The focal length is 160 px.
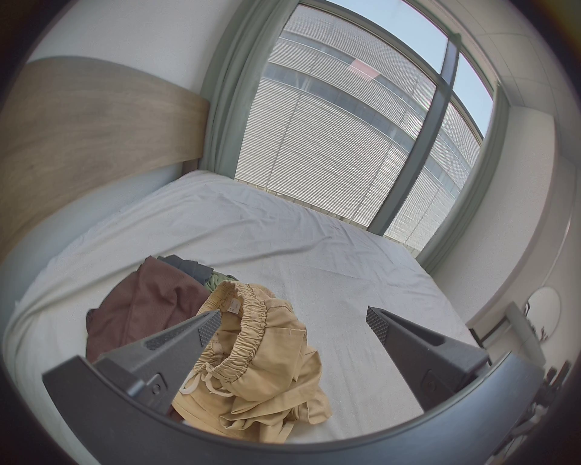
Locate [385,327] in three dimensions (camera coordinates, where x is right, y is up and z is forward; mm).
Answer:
(52, -52, 70)

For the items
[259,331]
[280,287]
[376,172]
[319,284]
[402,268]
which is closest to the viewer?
[259,331]

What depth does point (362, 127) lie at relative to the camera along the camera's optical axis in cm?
100.7

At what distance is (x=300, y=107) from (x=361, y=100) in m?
0.48

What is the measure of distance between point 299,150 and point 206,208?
81.9 cm

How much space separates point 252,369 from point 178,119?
0.97 m

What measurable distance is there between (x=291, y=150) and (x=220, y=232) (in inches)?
34.33

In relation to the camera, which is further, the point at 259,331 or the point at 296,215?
the point at 296,215

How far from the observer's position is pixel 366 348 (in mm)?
341

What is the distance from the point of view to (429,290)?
2.586 feet

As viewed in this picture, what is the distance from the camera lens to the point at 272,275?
45.8cm

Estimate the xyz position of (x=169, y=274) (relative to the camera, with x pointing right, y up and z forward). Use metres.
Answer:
(-0.230, -0.079, 0.249)

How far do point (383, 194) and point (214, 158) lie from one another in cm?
144.7

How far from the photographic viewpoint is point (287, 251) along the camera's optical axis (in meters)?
0.58

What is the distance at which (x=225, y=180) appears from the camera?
982 mm

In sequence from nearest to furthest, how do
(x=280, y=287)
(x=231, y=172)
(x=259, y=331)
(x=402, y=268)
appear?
(x=259, y=331) < (x=280, y=287) < (x=402, y=268) < (x=231, y=172)

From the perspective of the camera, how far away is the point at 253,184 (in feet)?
3.88

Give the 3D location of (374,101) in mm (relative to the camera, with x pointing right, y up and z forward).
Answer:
(656, 1028, 901)

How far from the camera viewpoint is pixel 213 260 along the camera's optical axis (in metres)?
0.41

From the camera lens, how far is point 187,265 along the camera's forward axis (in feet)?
0.98

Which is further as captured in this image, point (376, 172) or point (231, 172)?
point (376, 172)

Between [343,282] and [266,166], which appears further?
[266,166]

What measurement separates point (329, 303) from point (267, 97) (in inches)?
50.93
